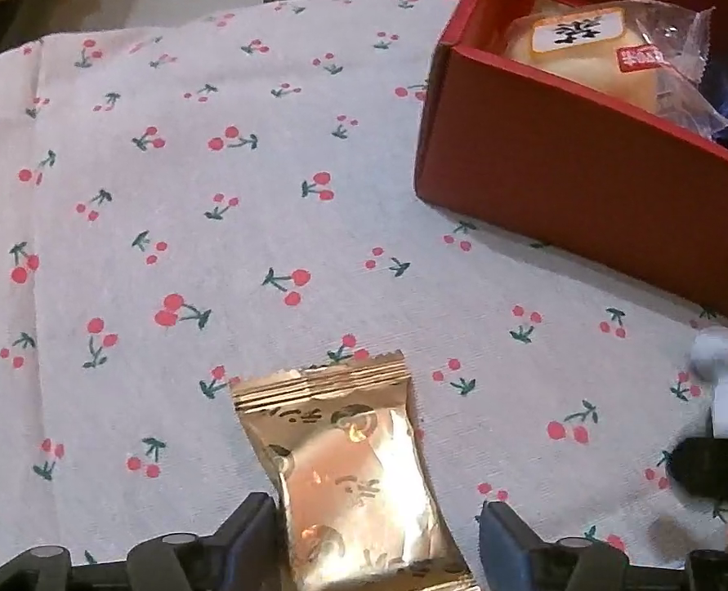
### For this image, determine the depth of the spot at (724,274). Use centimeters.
Depth: 18.9 cm.

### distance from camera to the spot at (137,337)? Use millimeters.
Roughly 187 mm.

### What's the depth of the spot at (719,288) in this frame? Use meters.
Somewhere near 0.195 m.

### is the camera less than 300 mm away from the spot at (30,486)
yes

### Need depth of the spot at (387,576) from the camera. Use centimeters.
14.3 cm.

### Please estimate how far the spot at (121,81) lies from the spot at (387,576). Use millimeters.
Around 223 mm.

